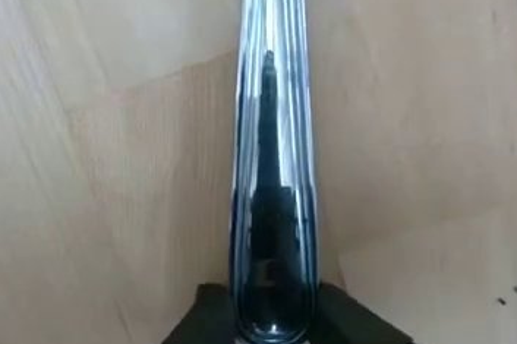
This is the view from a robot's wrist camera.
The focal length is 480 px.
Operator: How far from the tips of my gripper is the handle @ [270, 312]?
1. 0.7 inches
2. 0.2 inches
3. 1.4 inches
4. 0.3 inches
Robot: 1
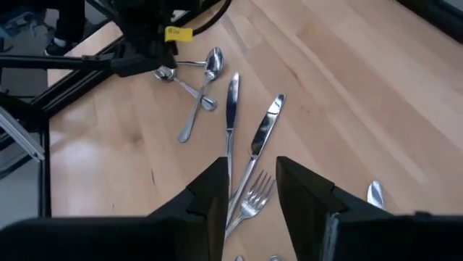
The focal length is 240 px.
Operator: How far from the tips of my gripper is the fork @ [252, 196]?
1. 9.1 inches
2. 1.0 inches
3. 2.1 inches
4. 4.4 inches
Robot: 1
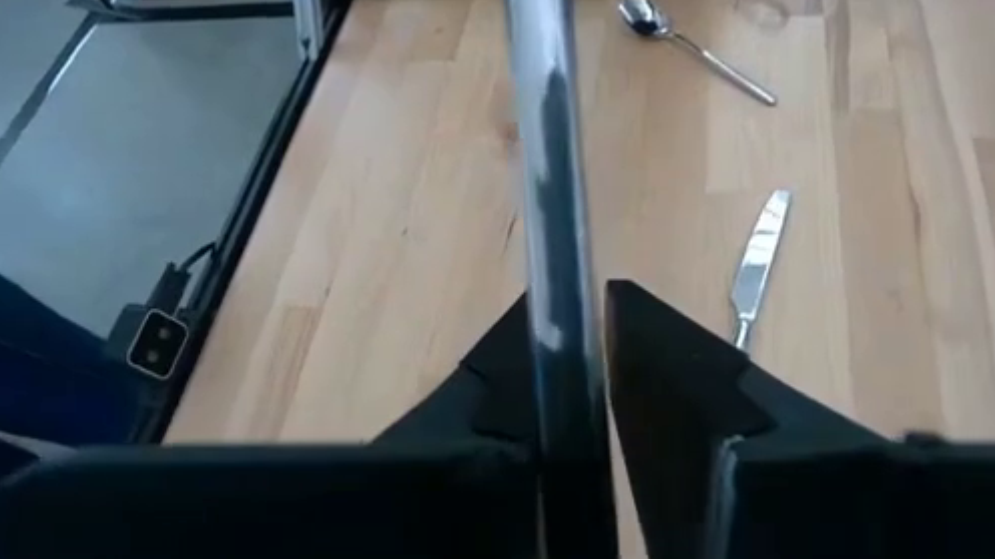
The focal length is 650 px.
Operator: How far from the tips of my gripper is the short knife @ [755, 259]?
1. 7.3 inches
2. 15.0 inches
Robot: 2
